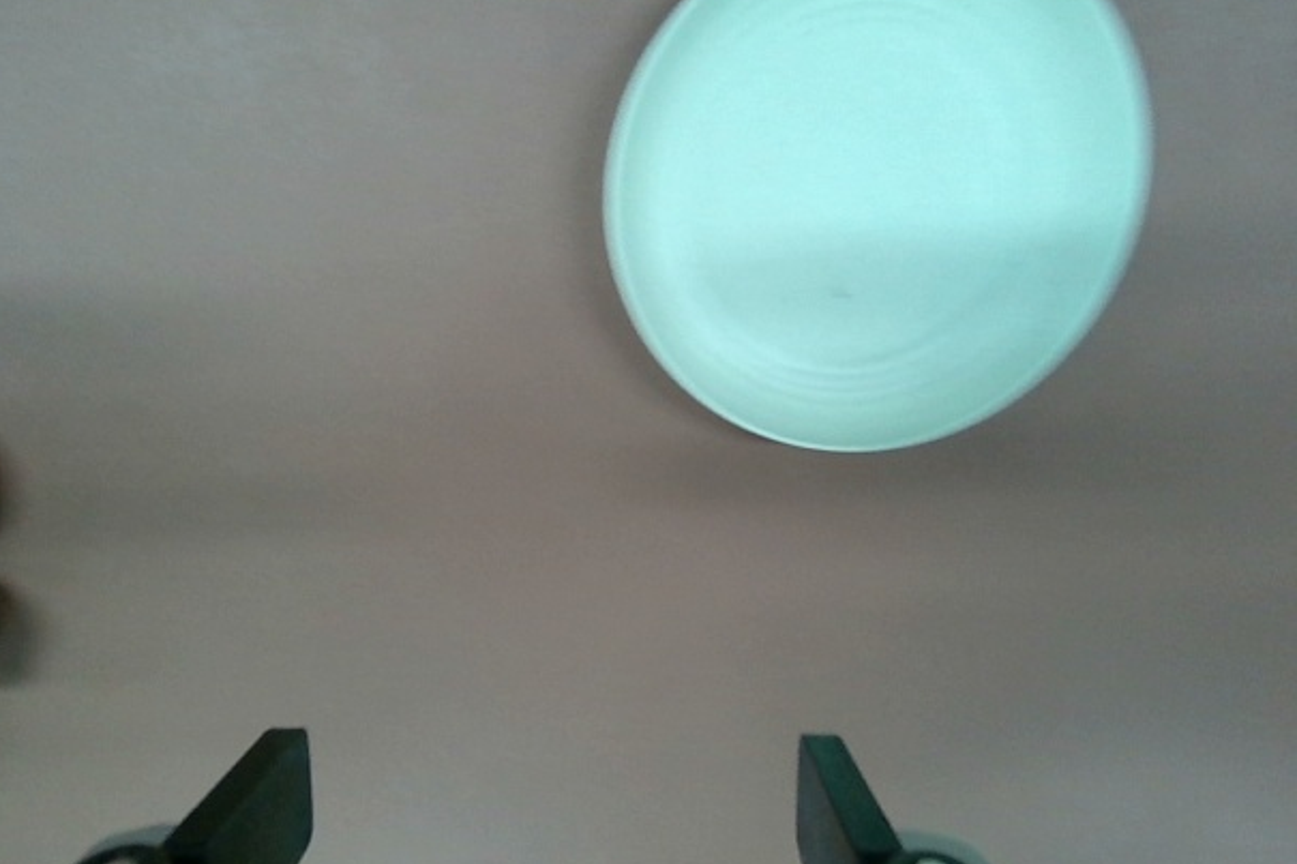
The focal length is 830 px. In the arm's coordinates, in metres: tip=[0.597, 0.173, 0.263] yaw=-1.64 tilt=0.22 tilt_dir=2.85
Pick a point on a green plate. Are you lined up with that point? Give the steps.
Green plate: pixel (880, 157)
Spot straight below the gripper: (613, 398)
Gap right in the picture ≈ 0.121 m
Gap up in the picture ≈ 0.113 m
Picture right, in the arm's axes = (cos(yaw), sin(yaw)) = (cos(-1.64), sin(-1.64)) = (-0.069, -0.998)
Picture up, in the arm's axes = (-sin(yaw), cos(yaw)) = (0.998, -0.069)
Move = gap right · picture right + gap up · picture up = 0.121 · (-0.069, -0.998) + 0.113 · (0.998, -0.069) = (0.104, -0.129) m
Goal = tip + move = (0.597, 0.173) + (0.104, -0.129) = (0.701, 0.044) m
Distance to move = √(0.104² + (-0.129)²) = 0.166 m
Lined up (within 0.02 m)? 0.166 ≥ 0.02, so no
